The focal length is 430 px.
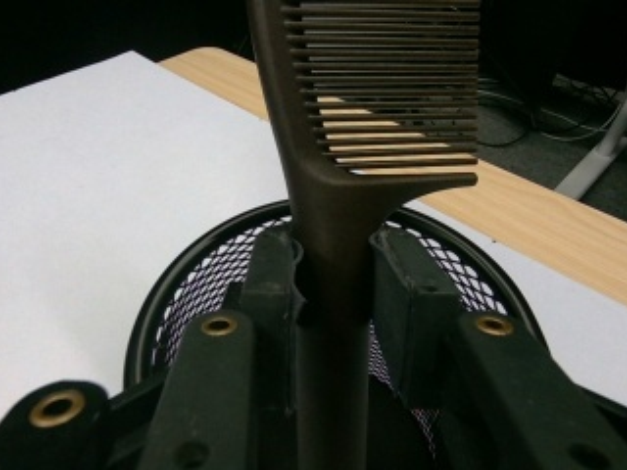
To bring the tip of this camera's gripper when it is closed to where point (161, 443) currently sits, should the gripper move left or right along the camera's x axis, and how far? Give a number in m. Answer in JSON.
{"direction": "left", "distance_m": 0.021}

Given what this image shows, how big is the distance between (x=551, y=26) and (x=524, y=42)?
0.140 meters

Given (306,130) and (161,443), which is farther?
(306,130)

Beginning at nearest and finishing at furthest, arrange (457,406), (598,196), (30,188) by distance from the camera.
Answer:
(457,406) → (30,188) → (598,196)

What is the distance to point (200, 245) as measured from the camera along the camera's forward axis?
0.114 m

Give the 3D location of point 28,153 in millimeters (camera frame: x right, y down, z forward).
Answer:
(-214, -61, 309)

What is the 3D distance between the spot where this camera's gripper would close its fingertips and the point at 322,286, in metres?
0.028

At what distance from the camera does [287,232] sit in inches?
3.64

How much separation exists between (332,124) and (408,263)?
0.030 m

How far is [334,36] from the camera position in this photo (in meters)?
0.078

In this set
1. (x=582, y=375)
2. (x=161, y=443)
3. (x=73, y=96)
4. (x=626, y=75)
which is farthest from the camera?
(x=626, y=75)

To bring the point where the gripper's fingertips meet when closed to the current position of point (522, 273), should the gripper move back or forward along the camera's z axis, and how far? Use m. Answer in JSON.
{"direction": "forward", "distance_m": 0.120}

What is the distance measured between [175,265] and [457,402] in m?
0.073

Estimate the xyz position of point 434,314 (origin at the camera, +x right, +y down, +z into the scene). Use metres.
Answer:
(0.019, 0.013, 0.069)

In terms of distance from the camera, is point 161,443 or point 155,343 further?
point 155,343

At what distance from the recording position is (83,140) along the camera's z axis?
322 millimetres

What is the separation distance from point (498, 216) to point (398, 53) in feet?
0.765

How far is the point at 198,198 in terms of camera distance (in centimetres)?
27.5

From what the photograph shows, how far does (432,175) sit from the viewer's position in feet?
0.270

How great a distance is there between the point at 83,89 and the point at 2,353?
274 mm

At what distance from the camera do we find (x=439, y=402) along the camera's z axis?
7.3cm

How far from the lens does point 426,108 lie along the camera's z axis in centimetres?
8.3

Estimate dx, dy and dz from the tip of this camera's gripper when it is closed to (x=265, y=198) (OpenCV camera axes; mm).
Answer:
(-36, -30, 162)

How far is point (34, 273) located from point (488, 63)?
73.24 inches

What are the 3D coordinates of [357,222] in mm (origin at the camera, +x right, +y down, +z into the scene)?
(8, -2, 82)

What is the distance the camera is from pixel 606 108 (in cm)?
161.2
